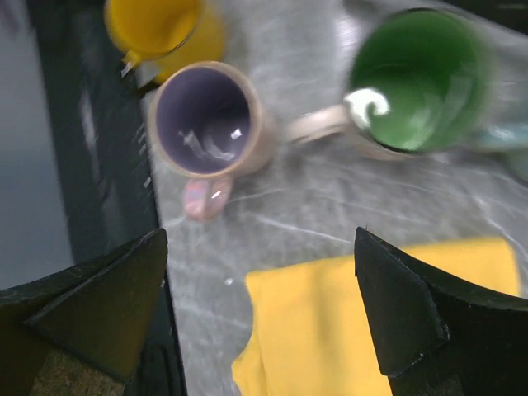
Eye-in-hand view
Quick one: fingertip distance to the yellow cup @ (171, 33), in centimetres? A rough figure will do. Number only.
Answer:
30
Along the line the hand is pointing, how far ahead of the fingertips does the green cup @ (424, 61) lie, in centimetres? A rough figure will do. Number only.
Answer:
17
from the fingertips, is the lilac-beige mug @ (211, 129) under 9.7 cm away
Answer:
No.
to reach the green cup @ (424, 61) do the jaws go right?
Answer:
Yes.
